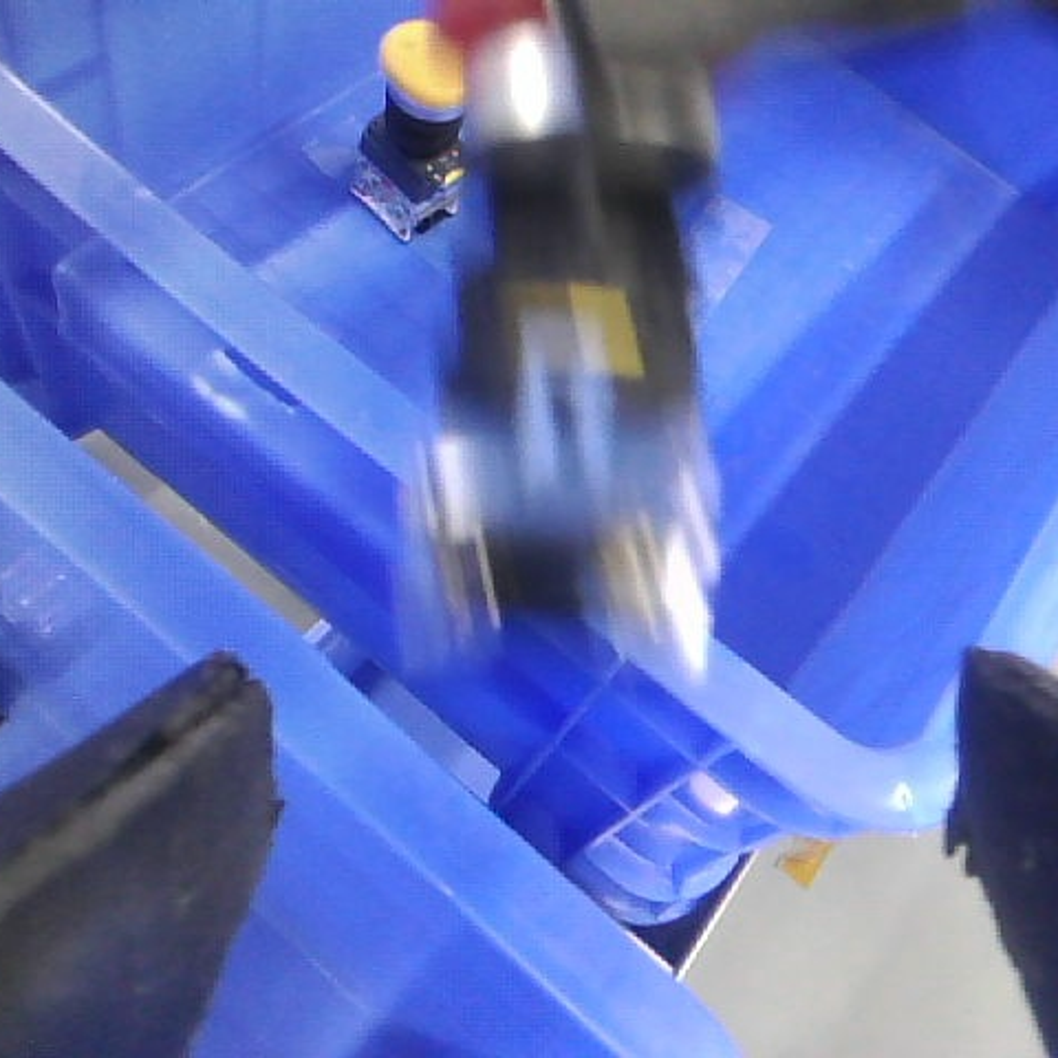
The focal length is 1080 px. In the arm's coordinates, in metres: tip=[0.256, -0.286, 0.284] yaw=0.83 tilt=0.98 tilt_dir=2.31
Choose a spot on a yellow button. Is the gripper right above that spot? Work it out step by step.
Yellow button: at (422, 67)
Spot straight below the gripper: (516, 964)
Error right in the image ≈ -0.048 m
Error up in the image ≈ 0.316 m
Image right, in the arm's axes = (cos(yaw), sin(yaw)) = (cos(0.83), sin(0.83)) = (0.675, 0.738)
Image up, in the arm's axes = (-sin(yaw), cos(yaw)) = (-0.738, 0.675)
Move = error right × image right + error up × image up = -0.048 × (0.675, 0.738) + 0.316 × (-0.738, 0.675) = (-0.266, 0.178) m
New position = tip + move = (0.256, -0.286) + (-0.266, 0.178) = (-0.010, -0.108) m
Distance to move = √((-0.266)² + 0.178²) = 0.320 m
Lined up (within 0.02 m)? 0.320 ≥ 0.02, so no
